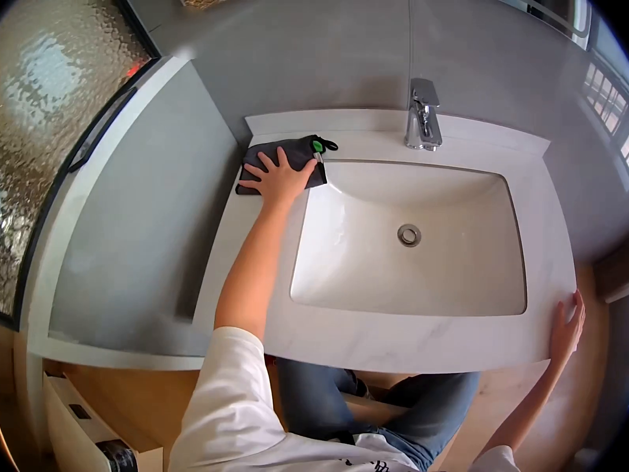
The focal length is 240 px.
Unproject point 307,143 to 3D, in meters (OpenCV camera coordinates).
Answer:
(-0.014, -0.203, 0.505)

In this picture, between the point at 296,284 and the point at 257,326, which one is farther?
the point at 296,284

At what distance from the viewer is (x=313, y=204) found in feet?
1.561

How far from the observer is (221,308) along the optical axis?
29.8 centimetres

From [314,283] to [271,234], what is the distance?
0.116m

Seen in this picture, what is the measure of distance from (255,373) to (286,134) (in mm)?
496

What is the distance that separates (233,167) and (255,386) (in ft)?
1.541

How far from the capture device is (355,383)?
28.31 inches

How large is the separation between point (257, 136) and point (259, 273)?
377mm

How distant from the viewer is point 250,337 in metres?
0.263

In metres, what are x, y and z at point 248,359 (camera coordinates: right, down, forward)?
(-0.073, 0.140, 0.242)

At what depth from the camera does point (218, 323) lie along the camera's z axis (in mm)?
286

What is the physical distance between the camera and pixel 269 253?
14.41 inches

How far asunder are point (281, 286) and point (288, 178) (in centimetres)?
20.1

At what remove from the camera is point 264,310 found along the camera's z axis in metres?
0.331

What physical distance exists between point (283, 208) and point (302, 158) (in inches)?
5.51

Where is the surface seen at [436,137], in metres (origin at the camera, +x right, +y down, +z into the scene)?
(0.198, -0.157, 0.331)

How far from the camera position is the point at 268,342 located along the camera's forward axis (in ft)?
1.162

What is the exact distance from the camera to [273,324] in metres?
0.364
